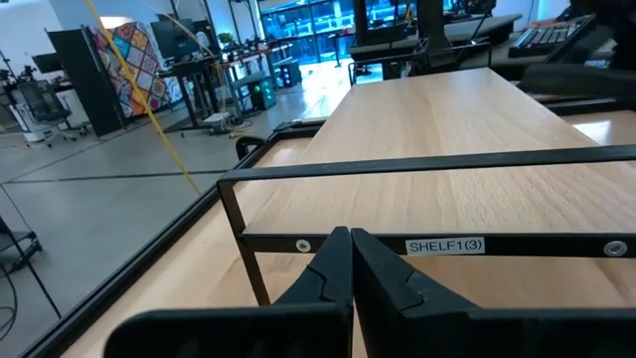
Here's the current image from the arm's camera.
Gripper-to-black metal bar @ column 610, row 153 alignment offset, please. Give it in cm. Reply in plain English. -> The end effector points straight at the black metal bar @ column 610, row 153 after shifting 9 cm to the right and 3 cm up.
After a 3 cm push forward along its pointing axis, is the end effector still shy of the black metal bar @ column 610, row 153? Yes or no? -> No.
